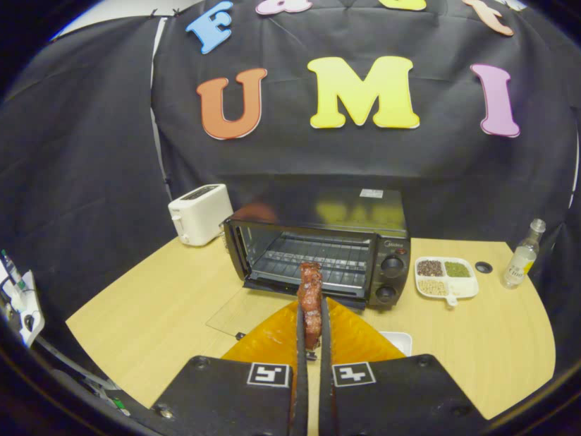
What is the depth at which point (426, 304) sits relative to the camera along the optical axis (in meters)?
0.378

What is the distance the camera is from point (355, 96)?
60.5cm

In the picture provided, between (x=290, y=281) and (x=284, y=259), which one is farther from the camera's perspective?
(x=284, y=259)

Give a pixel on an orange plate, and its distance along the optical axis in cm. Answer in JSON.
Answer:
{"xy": [350, 339], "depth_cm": 8.7}

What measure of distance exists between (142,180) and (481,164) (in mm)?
1341

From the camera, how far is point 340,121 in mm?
658

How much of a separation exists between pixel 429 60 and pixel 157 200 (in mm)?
1299

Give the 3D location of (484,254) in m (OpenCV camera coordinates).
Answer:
(0.562, 0.130, 0.477)

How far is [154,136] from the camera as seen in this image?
901mm

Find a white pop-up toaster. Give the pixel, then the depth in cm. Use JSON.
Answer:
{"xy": [200, 214], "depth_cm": 68.3}

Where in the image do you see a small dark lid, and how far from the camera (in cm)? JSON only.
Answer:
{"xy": [483, 267], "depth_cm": 42.3}

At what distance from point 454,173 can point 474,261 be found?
32.6 centimetres

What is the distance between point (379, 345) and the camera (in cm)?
7.8

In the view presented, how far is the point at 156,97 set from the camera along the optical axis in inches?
32.49

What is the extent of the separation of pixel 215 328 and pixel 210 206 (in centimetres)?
46.1

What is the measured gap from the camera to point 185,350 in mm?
323

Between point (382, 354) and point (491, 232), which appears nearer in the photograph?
point (382, 354)

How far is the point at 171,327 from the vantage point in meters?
0.383

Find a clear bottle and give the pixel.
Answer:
(522, 255)

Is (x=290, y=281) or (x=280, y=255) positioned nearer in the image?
(x=290, y=281)

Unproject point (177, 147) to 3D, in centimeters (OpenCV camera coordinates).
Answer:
(-52.9, -36.0, 90.2)

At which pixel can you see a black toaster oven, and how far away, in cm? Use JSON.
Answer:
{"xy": [326, 251], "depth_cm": 54.1}
